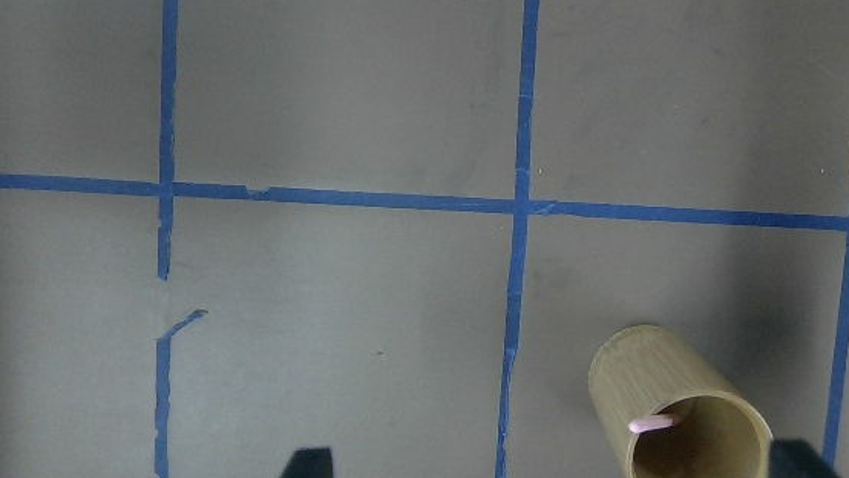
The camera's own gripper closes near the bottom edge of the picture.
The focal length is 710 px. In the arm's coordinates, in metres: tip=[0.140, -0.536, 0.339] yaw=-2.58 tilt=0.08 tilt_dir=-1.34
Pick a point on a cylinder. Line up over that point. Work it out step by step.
Cylinder: pixel (696, 474)
Going straight down, the gripper lands at: (500, 268)
Offset right in the picture ≈ 0.118 m
Offset up in the picture ≈ -0.125 m
Picture right, in the arm's axes = (cos(yaw), sin(yaw)) = (cos(-2.58), sin(-2.58)) = (-0.846, -0.533)
Picture up, in the arm's axes = (-sin(yaw), cos(yaw)) = (0.533, -0.846)
Move = offset right × picture right + offset up × picture up = 0.118 × (-0.846, -0.533) + (-0.125) × (0.533, -0.846) = (-0.166, 0.043) m
New position = tip + move = (0.140, -0.536) + (-0.166, 0.043) = (-0.026, -0.493) m
Distance to move = √((-0.166)² + 0.043²) = 0.171 m
Lined up before the move (within 0.02 m)? 0.171 ≥ 0.02, so no
